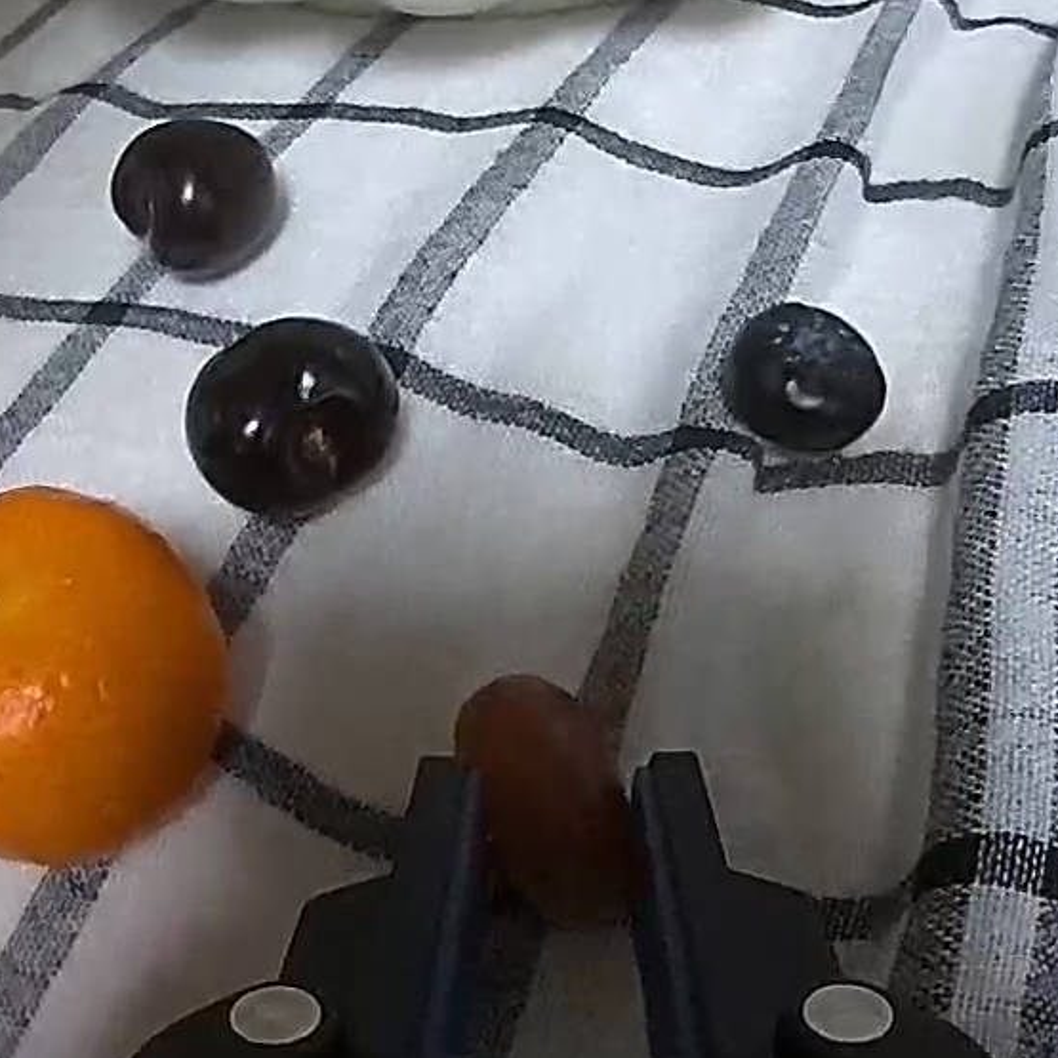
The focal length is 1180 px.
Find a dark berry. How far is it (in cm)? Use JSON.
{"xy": [300, 405], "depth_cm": 14.8}
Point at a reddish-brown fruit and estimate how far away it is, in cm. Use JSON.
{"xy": [542, 757], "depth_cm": 11.8}
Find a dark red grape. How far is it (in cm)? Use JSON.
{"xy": [193, 180], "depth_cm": 18.0}
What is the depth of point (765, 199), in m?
0.189
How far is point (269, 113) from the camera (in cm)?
22.3
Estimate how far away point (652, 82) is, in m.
0.213
